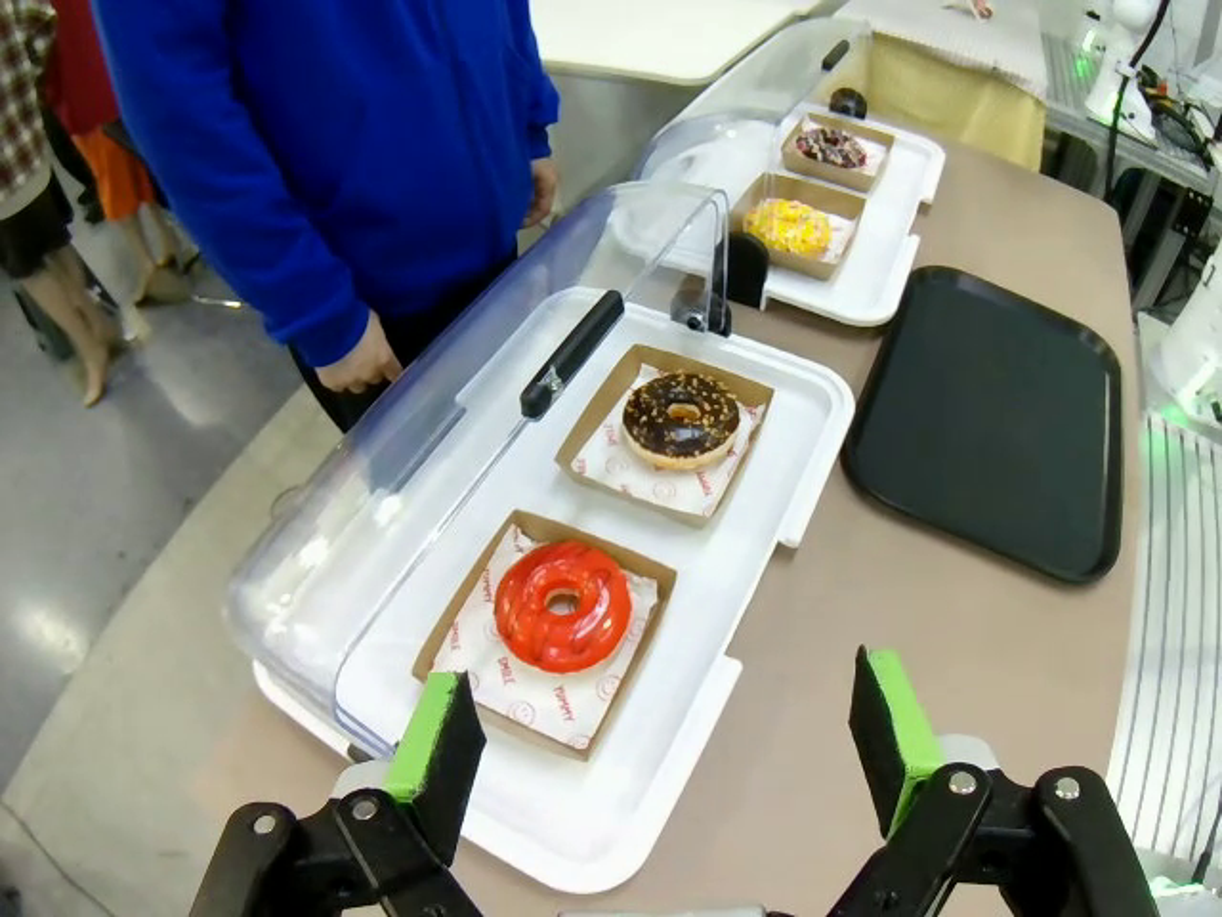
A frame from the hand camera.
Operator: If the robot shifts sideways to the camera's left, does it go away from or toward the white tray seen at 863,295? Answer in JSON.
Robot: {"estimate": "away from"}
Operator: Pushing it toward the image centre, which direction does the white tray seen at 863,295 go: right or left? Answer in JSON.
Robot: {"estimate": "left"}
